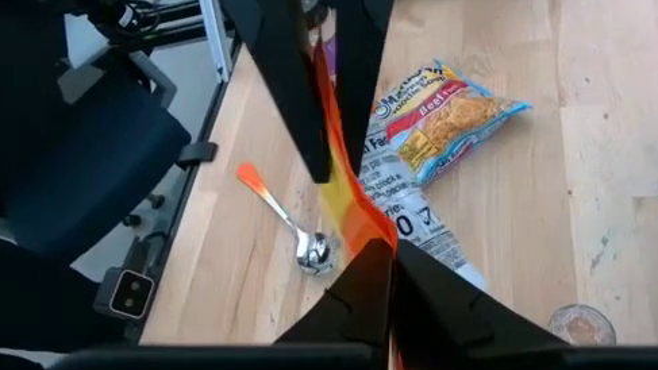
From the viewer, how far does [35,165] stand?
1.279 m

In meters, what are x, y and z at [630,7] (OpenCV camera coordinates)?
(0.308, -0.182, 0.429)

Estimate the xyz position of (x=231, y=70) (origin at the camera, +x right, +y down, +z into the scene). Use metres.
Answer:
(-0.140, -0.166, 0.637)

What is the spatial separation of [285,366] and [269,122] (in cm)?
53.2

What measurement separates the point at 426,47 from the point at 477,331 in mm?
496

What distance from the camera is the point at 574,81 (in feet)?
1.361

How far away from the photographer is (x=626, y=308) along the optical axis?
31.1cm

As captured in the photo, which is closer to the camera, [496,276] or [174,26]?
[496,276]

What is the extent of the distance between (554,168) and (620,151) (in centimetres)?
5.5

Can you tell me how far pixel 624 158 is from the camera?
14.23 inches

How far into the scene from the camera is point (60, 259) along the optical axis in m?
1.105

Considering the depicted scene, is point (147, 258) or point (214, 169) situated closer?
point (147, 258)

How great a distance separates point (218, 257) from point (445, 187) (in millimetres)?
253

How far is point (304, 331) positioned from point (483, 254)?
0.340 metres

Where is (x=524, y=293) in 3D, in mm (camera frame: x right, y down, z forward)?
(157, 87, 343)

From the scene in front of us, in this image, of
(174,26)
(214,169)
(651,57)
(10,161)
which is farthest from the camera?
(10,161)

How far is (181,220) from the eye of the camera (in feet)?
1.740

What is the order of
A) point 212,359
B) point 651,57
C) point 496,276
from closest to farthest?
point 212,359
point 496,276
point 651,57

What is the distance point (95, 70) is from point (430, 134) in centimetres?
136.1

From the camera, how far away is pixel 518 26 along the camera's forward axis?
474 millimetres

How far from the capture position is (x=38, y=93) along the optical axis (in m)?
1.242

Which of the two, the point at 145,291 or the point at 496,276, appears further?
the point at 145,291

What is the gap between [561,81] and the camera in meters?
0.421
